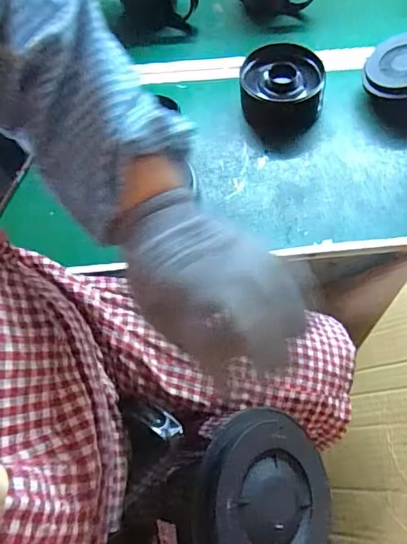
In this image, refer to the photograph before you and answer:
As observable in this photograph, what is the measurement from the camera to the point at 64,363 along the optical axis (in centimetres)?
32.9

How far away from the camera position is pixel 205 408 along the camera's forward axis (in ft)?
1.374

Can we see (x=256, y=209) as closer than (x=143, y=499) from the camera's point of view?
No

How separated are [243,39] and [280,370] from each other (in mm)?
627

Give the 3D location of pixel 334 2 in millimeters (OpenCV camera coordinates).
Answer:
(320, -652, 1024)

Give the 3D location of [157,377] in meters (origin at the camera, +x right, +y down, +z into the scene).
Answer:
(-0.038, 0.092, 0.424)

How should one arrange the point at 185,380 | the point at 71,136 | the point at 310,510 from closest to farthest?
1. the point at 71,136
2. the point at 310,510
3. the point at 185,380

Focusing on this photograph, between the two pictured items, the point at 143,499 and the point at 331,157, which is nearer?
the point at 143,499

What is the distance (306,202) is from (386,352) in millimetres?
220

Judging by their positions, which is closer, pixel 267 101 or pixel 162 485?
pixel 162 485

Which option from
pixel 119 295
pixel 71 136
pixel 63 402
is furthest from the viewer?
pixel 119 295

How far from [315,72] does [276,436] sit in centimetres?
51.3

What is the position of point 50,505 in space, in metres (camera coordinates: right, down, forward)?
(-0.074, 0.115, 0.251)

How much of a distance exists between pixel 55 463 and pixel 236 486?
0.402 ft

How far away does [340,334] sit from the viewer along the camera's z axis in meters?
0.472

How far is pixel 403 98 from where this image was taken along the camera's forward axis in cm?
59.8

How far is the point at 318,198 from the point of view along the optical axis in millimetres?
602

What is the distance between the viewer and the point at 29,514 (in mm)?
231

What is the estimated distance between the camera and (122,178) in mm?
283

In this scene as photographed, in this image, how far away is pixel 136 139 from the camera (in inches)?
10.88

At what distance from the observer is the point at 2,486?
0.210 m

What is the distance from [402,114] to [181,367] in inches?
18.75

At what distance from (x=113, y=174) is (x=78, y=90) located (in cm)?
5.3
